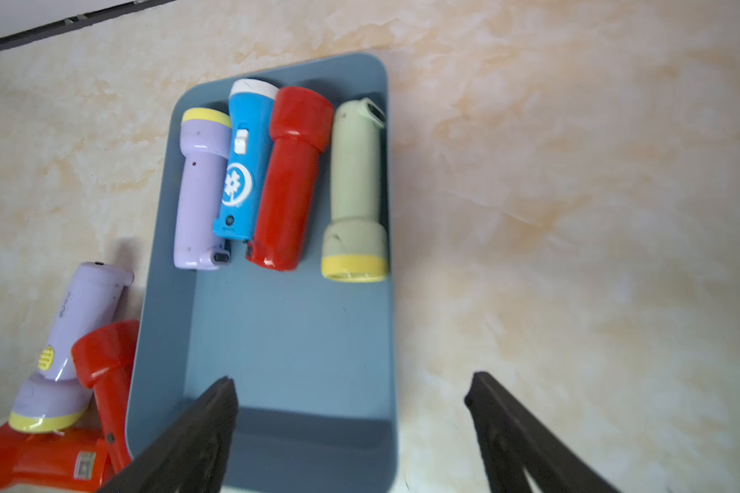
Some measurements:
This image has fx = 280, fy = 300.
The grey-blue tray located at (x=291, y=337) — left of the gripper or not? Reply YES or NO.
YES
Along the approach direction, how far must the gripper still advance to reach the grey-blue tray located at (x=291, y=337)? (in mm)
97 mm
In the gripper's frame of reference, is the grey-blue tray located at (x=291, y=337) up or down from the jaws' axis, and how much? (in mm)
down 74 mm
